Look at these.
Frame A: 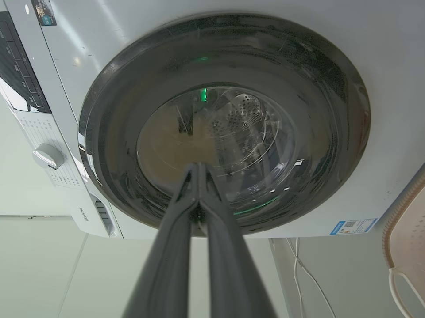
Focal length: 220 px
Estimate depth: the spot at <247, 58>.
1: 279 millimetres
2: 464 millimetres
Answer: 1
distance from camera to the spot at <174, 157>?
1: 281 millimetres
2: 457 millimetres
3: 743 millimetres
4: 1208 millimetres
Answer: 2
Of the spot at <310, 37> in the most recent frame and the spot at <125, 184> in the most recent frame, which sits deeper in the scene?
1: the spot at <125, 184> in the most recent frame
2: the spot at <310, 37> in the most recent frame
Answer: 1
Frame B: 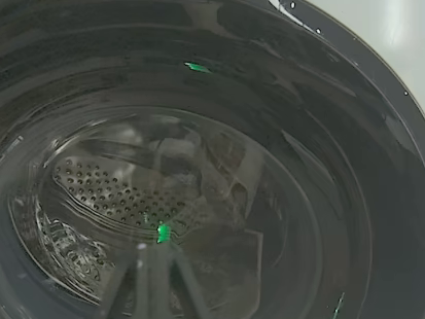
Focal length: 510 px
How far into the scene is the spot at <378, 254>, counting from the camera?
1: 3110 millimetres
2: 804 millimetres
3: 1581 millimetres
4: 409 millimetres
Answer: 4
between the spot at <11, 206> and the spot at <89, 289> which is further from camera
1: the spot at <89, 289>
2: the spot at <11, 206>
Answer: 1
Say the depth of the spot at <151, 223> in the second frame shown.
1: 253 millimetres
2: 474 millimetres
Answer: 2
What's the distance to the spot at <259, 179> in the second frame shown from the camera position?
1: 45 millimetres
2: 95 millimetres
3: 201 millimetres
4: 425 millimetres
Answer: 4
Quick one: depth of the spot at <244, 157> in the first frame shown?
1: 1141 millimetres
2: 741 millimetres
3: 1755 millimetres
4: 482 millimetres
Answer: 4
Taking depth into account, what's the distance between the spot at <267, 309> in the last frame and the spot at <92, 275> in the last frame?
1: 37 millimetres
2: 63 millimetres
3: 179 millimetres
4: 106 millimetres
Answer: 3
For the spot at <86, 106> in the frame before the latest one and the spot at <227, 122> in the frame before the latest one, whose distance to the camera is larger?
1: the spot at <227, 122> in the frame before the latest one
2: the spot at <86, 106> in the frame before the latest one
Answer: 1
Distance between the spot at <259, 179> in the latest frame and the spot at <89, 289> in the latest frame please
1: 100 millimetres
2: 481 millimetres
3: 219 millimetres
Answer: 3
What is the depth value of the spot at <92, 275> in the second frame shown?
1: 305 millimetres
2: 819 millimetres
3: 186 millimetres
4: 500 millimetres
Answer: 4
